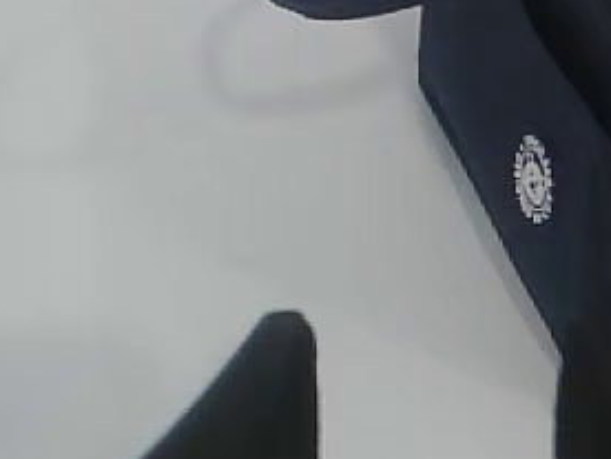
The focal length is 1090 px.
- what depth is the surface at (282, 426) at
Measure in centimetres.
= 10.0
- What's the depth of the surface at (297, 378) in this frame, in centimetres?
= 10.5
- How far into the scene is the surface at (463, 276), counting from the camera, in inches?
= 19.0
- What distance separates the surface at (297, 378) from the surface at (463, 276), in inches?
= 15.1
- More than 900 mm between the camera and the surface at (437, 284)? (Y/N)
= N
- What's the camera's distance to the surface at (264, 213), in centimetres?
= 52.0
